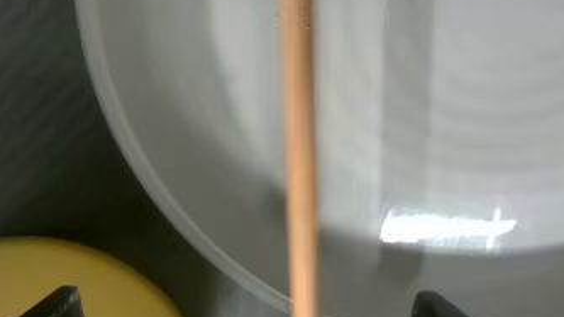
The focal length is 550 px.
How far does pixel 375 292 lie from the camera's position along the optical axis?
17.3cm

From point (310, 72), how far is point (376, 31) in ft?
0.06

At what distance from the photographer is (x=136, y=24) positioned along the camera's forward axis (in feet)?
0.45

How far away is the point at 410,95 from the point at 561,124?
3.8 centimetres

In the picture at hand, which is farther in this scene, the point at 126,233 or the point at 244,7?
the point at 126,233

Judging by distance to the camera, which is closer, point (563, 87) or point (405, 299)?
point (563, 87)

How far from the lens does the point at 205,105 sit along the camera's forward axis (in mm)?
147

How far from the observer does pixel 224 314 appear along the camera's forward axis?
0.616 feet

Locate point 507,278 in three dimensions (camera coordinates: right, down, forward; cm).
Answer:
(6.3, 3.4, 16.4)

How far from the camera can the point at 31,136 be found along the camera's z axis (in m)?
0.16

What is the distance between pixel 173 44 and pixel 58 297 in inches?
2.91

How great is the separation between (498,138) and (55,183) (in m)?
0.13

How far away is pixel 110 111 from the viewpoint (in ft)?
0.49

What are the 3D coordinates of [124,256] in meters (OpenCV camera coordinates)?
(-0.051, 0.032, 0.177)

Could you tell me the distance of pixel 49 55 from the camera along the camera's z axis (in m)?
0.14

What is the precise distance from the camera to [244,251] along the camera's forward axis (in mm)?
173

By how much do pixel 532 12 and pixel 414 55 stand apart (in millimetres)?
28

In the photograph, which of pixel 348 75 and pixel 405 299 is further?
pixel 405 299

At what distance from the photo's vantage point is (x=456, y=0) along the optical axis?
13.0cm

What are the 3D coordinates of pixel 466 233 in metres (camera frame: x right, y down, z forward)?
(0.052, 0.021, 0.162)
